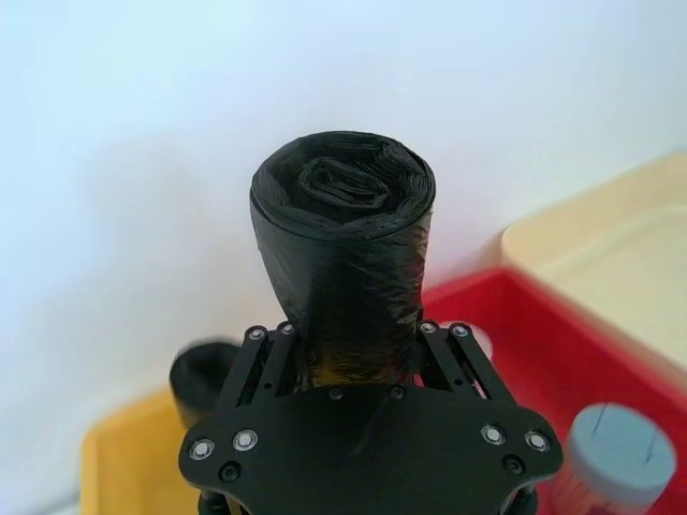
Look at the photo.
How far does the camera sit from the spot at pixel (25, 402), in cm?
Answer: It's 27.6 cm away.
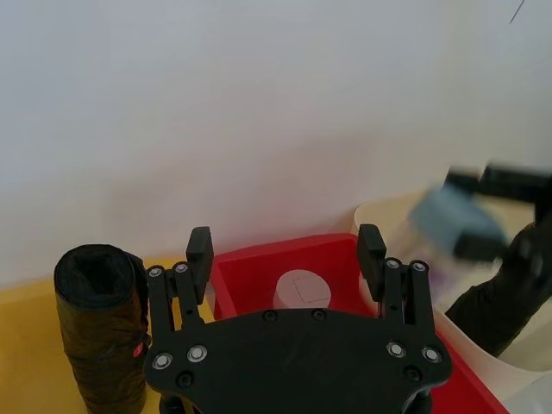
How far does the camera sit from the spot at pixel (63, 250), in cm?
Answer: It's 28.7 cm away.
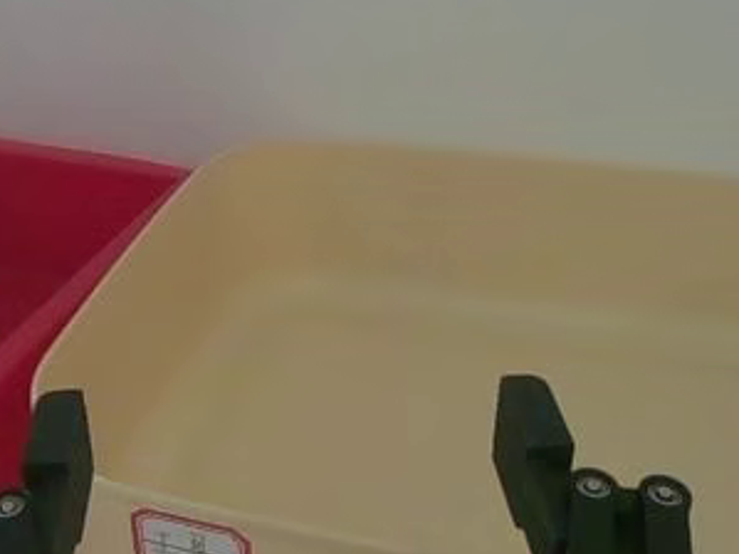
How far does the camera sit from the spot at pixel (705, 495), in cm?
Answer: It's 36.2 cm away.
